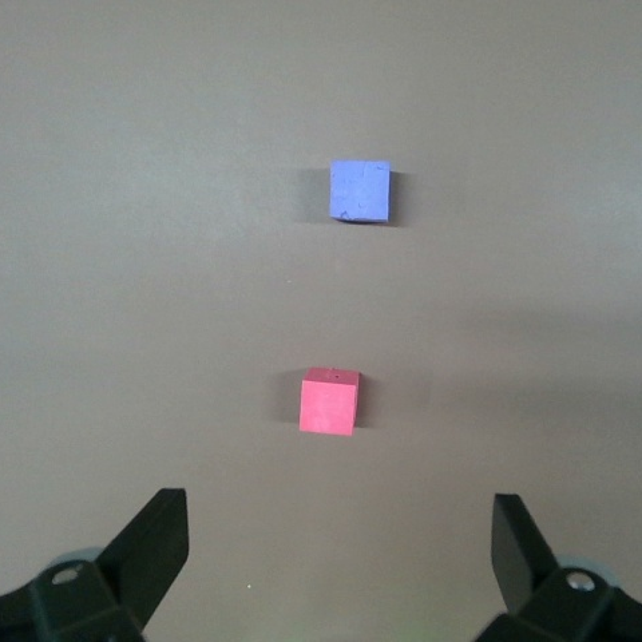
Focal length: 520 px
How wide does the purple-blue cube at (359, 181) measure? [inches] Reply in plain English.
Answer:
The physical width of the purple-blue cube at (359, 181) comes out to 2.3 inches.
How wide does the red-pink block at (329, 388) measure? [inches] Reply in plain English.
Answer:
The physical width of the red-pink block at (329, 388) comes out to 2.4 inches.
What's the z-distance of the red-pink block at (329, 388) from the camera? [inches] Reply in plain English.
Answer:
The red-pink block at (329, 388) has a depth from the camera of 22.5 inches.
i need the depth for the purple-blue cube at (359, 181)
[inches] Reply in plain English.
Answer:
The camera sees the purple-blue cube at (359, 181) at a depth of 21.1 inches.
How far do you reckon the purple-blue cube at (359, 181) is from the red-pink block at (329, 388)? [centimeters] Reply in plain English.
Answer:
A straight line from the purple-blue cube at (359, 181) to the red-pink block at (329, 388) would be 22.4 centimeters long.
